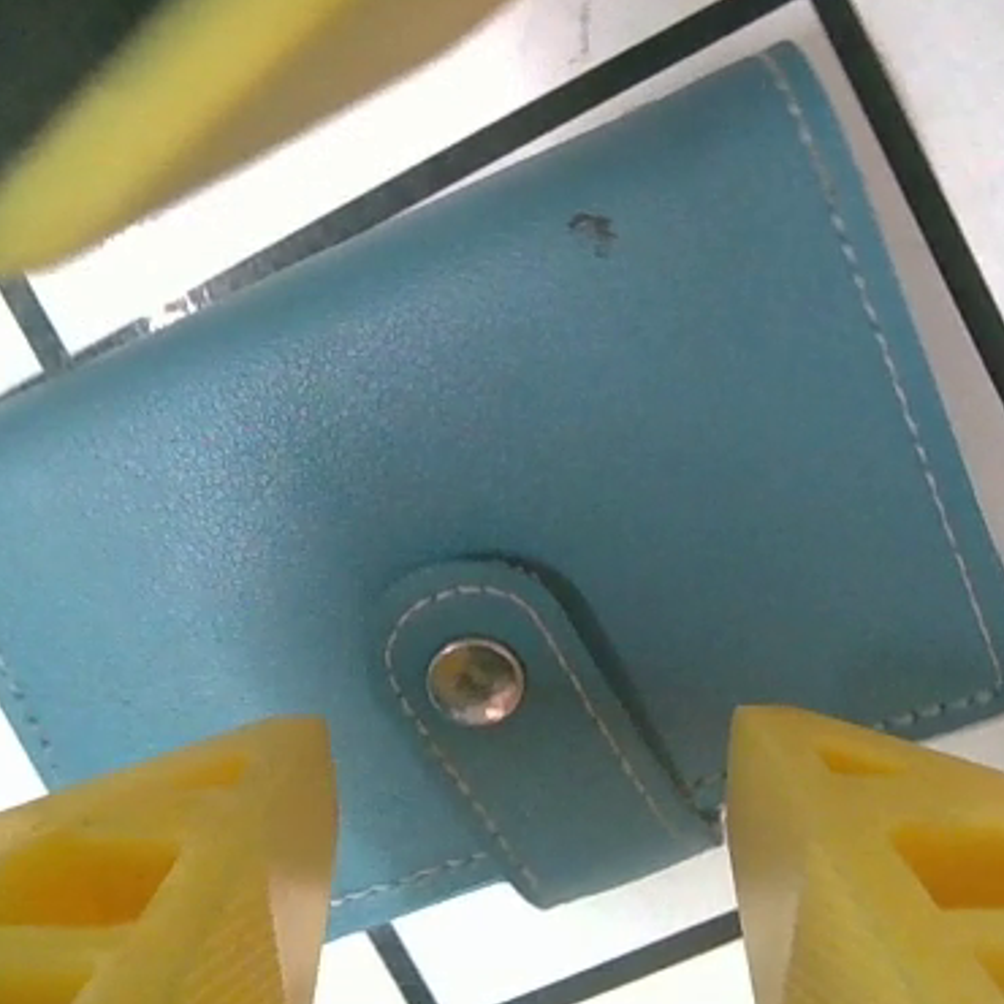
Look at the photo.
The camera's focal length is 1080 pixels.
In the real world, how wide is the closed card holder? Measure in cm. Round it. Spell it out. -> Eleven centimetres.
